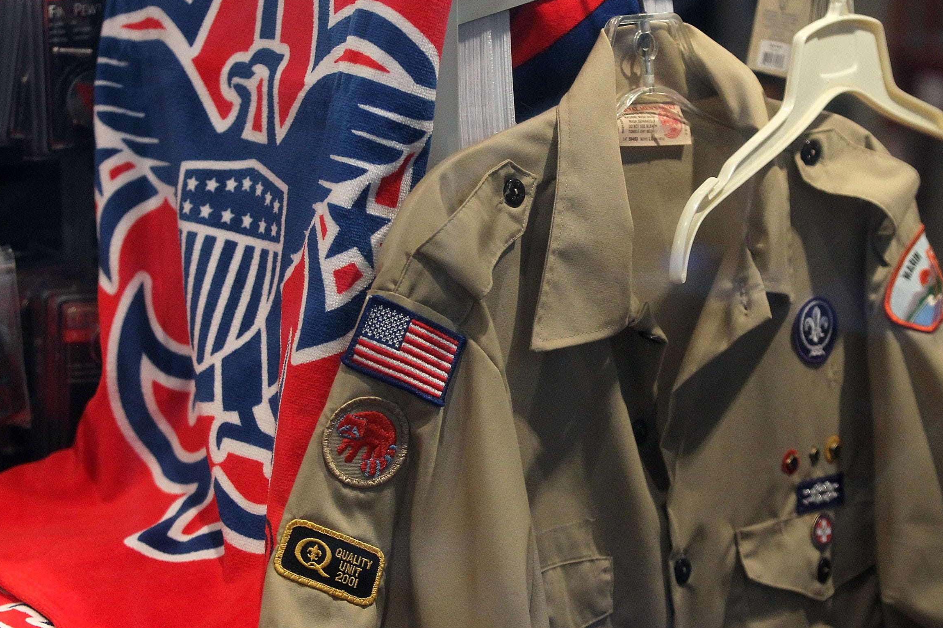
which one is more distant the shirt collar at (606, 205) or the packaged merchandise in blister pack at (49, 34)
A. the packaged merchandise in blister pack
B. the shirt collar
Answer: A
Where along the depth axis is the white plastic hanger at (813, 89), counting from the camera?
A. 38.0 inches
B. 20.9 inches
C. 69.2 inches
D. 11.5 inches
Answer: A
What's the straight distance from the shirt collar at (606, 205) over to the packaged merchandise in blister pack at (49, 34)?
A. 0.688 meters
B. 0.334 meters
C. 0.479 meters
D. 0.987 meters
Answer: C
